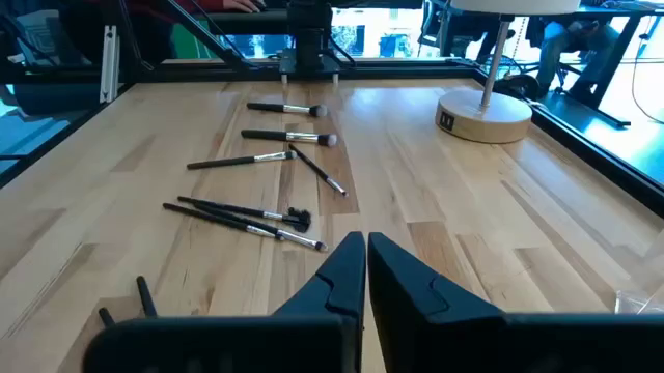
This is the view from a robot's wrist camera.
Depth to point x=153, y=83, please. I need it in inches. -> 27.1 inches
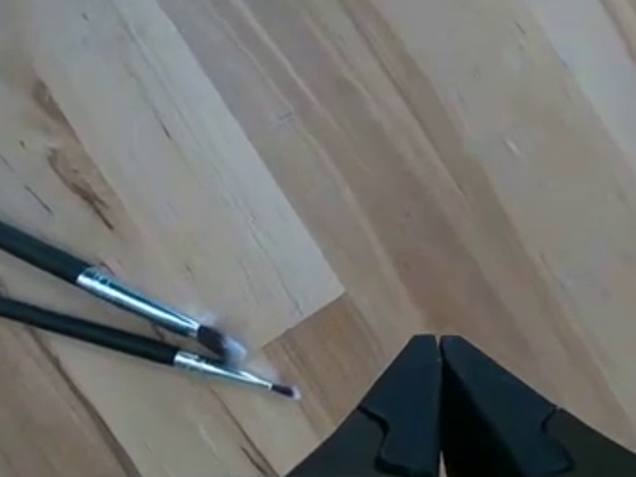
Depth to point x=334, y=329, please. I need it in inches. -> 6.9 inches
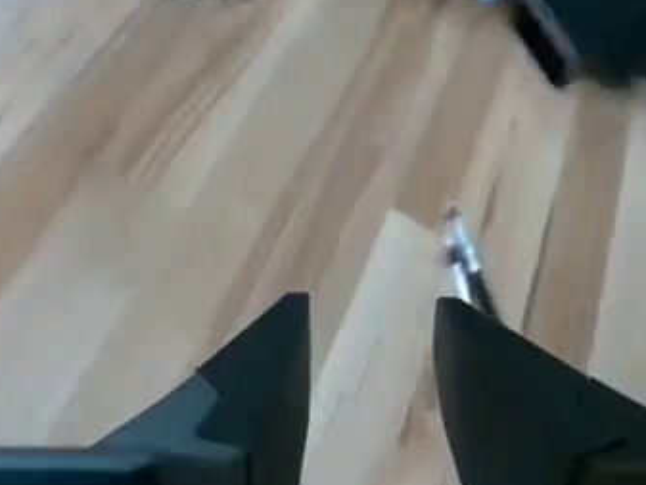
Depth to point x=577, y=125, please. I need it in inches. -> 15.9 inches
